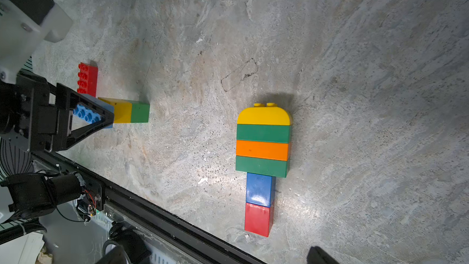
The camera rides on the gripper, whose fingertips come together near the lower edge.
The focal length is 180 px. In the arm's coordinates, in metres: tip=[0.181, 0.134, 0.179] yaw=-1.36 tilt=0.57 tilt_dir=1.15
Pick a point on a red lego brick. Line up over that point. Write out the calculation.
Red lego brick: pixel (258, 215)
Going straight down, the gripper lands at: (270, 183)
Error right in the picture ≈ -0.013 m
Error up in the picture ≈ -0.041 m
Picture right, in the arm's axes = (cos(yaw), sin(yaw)) = (cos(-1.36), sin(-1.36)) = (0.209, -0.978)
Picture up, in the arm's axes = (-sin(yaw), cos(yaw)) = (0.978, 0.209)
Move = error right × picture right + error up × picture up = -0.013 × (0.209, -0.978) + (-0.041) × (0.978, 0.209) = (-0.043, 0.004) m
New position = tip + move = (0.181, 0.134) + (-0.043, 0.004) = (0.138, 0.138) m
Length of the move = √((-0.043)² + 0.004²) = 0.043 m
Lined up before moving (within 0.02 m)? 0.043 ≥ 0.02, so no
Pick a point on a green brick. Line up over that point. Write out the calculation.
Green brick: pixel (262, 166)
Going straight down, the gripper lands at: (270, 183)
Error right in the picture ≈ -0.010 m
Error up in the picture ≈ 0.019 m
Picture right, in the arm's axes = (cos(yaw), sin(yaw)) = (cos(-1.36), sin(-1.36)) = (0.209, -0.978)
Picture up, in the arm's axes = (-sin(yaw), cos(yaw)) = (0.978, 0.209)
Move = error right × picture right + error up × picture up = -0.010 × (0.209, -0.978) + 0.019 × (0.978, 0.209) = (0.016, 0.014) m
New position = tip + move = (0.181, 0.134) + (0.016, 0.014) = (0.197, 0.148) m
Length of the move = √(0.016² + 0.014²) = 0.021 m
Lined up before moving (within 0.02 m)? 0.021 ≥ 0.02, so no
